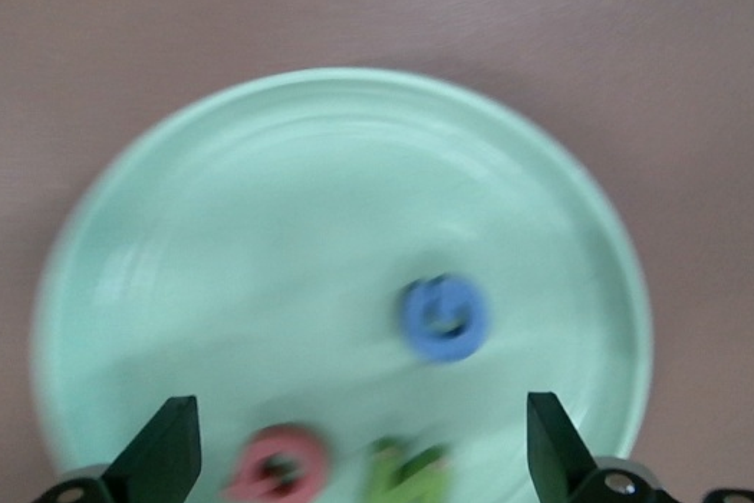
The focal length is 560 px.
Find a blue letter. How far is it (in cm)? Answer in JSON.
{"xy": [443, 316], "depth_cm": 19.9}
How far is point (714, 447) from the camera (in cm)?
22.0
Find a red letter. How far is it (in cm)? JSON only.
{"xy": [279, 464], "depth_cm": 20.8}
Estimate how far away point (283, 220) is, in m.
0.194
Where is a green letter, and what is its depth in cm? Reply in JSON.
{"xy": [407, 480], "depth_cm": 20.6}
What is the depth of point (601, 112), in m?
0.194
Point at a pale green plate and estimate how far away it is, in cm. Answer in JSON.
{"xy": [226, 214], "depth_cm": 19.2}
